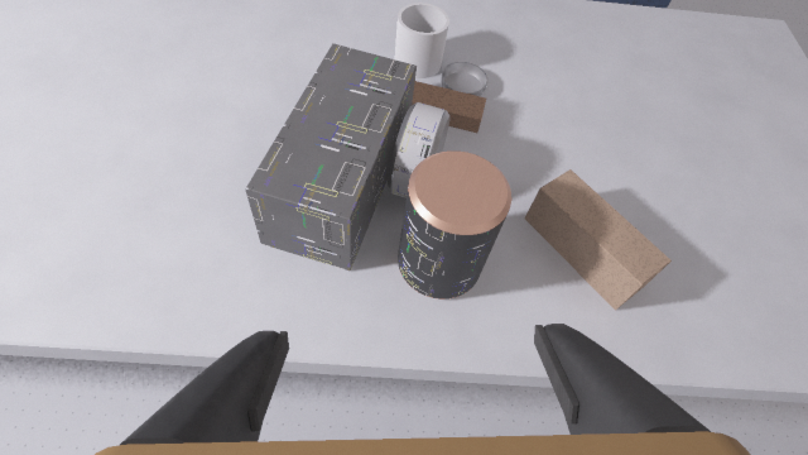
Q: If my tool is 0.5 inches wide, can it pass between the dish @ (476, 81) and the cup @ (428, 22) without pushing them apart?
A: No
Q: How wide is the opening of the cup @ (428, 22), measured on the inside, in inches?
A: 1.9
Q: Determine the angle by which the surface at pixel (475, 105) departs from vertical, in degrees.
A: 90
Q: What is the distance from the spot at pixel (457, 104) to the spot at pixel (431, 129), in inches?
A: 4.9
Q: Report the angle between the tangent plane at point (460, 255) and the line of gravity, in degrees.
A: 0
